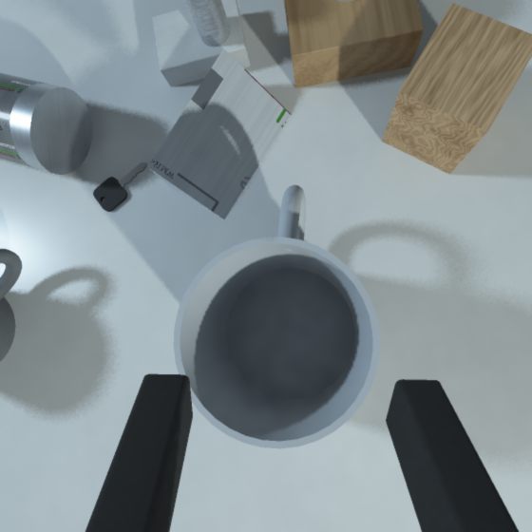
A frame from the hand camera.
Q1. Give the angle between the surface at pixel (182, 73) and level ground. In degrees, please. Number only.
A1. 90

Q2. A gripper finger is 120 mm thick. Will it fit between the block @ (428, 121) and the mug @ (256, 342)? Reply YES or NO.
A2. NO

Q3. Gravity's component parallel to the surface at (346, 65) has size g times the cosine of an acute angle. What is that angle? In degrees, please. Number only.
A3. 0

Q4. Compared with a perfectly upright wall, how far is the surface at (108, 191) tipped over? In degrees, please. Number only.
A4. 89

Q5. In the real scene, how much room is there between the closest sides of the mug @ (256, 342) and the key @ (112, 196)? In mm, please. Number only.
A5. 110

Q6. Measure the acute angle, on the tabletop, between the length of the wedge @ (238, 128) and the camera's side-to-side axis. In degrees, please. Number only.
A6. 58

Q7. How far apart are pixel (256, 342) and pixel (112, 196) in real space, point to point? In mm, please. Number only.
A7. 152

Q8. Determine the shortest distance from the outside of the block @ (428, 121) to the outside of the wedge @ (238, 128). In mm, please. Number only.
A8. 67

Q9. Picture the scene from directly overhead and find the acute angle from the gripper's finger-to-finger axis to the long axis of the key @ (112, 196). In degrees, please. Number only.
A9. 40

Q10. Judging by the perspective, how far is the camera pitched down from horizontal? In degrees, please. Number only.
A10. 79

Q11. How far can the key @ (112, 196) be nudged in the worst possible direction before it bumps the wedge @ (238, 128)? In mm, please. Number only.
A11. 26

